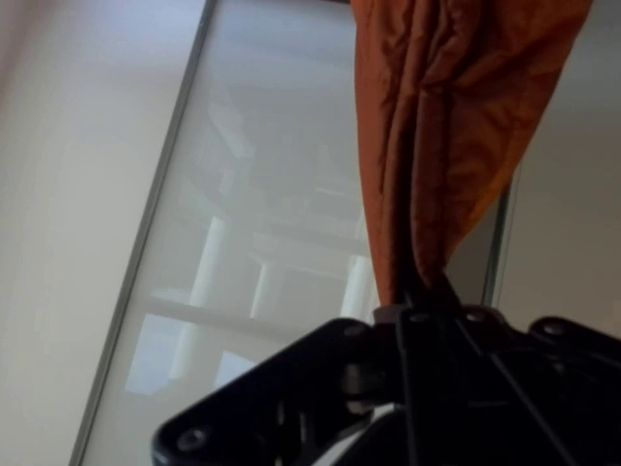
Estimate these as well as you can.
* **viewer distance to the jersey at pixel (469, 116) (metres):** 0.14
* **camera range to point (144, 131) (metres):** 1.60
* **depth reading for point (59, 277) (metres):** 1.54
